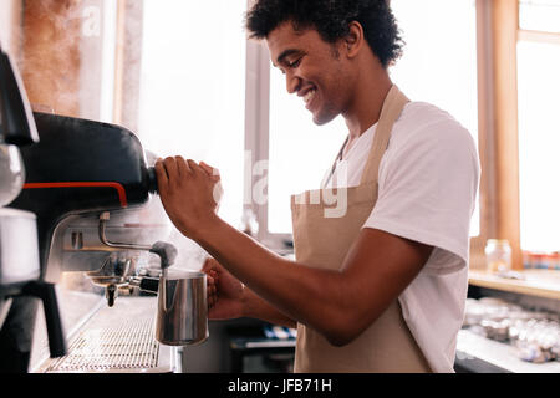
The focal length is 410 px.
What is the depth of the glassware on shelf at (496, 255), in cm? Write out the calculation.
Edges: (497, 239), (497, 273)
Physical size ≈ 17.1 cm
Size in pixels = 273 − 239 = 34 px
Depth = focal length × physical size ÷ size in pixels = 410 × 17.1 ÷ 34 = 206.2 cm
